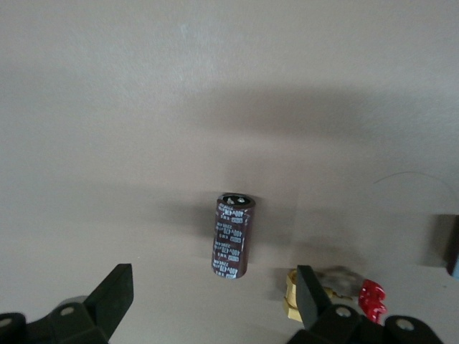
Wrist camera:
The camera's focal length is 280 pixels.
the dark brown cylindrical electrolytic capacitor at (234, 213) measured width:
1.1 inches
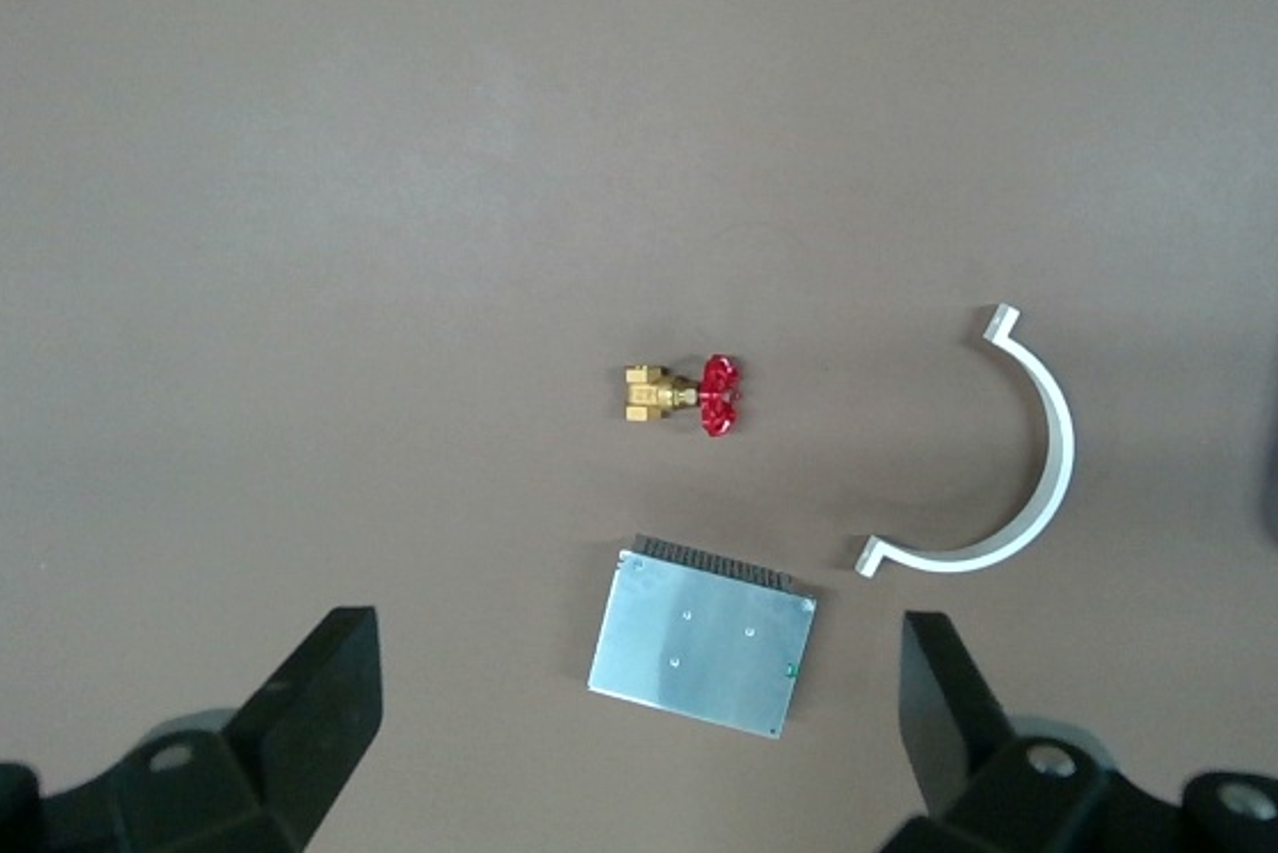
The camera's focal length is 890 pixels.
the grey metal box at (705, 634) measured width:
5.1 inches
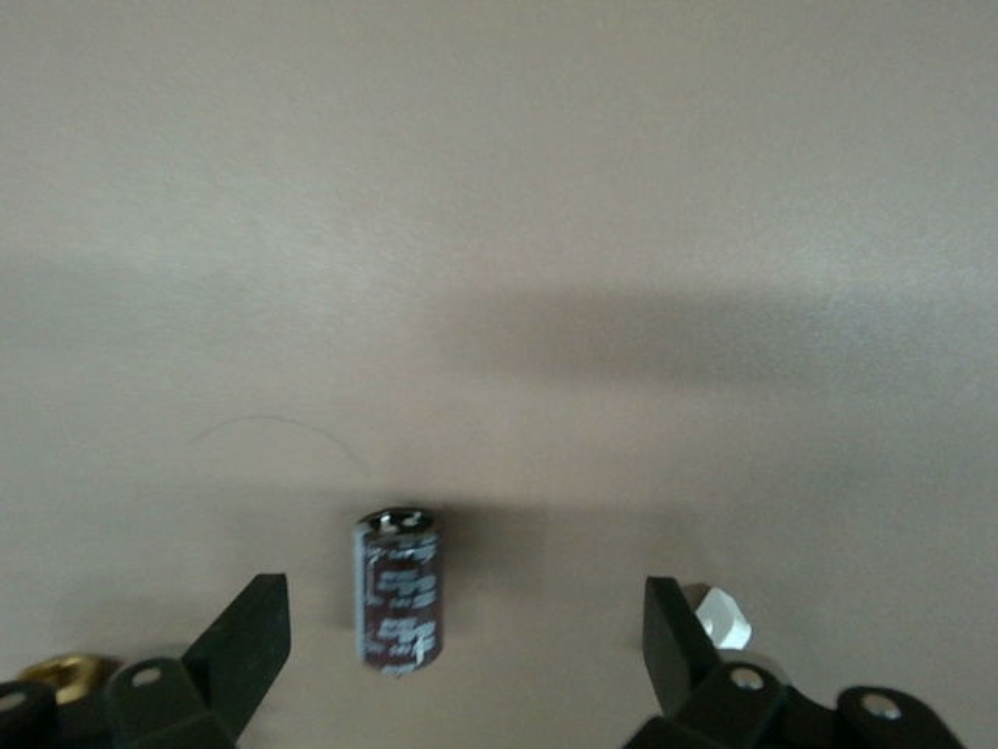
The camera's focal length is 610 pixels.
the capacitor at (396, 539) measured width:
1.1 inches
